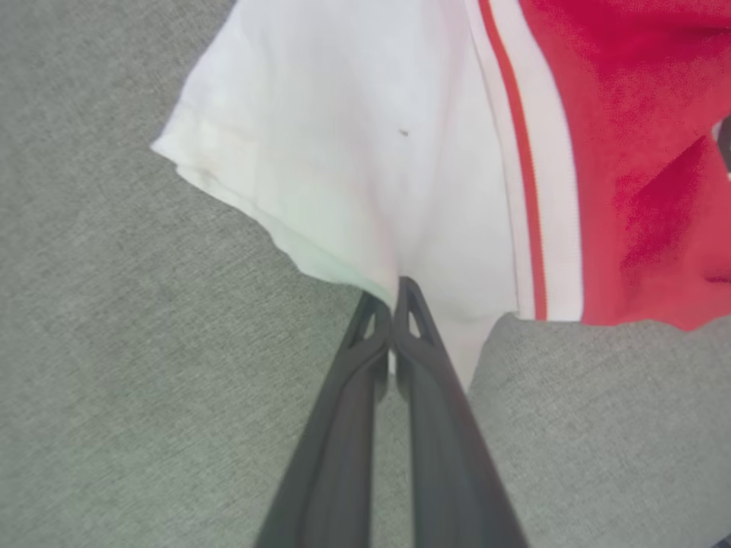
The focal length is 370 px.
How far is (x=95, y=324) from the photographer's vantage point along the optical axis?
141mm

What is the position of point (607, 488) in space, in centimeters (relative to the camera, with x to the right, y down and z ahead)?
(10.5, 9.4, 15.1)

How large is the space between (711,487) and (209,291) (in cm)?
23.8

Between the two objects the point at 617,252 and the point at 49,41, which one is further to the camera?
the point at 49,41

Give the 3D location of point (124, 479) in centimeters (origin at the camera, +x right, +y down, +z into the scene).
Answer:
(-9.1, 7.8, 15.0)

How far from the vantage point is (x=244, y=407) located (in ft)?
0.470

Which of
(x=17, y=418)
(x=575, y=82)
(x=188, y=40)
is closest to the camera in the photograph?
(x=575, y=82)

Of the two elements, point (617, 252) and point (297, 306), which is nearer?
point (617, 252)

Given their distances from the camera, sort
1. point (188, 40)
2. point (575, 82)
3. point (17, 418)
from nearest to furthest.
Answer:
point (575, 82)
point (188, 40)
point (17, 418)

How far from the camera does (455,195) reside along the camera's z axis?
0.118 meters

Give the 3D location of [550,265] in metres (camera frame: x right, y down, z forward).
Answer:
(0.060, -0.003, 0.115)

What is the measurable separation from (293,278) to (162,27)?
0.312 ft

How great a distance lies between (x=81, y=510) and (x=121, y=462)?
0.095 feet

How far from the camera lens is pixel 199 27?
0.412 ft

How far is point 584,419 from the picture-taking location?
14.3cm

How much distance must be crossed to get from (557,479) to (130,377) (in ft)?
0.564

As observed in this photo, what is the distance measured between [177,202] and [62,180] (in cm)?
4.1

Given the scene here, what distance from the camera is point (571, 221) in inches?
4.31

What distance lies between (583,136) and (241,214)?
11.4cm

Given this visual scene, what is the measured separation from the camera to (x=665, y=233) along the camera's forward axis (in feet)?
0.337

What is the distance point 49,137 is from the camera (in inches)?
5.25

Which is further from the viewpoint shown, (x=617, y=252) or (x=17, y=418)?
(x=17, y=418)

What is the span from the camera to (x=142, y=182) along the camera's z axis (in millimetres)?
133
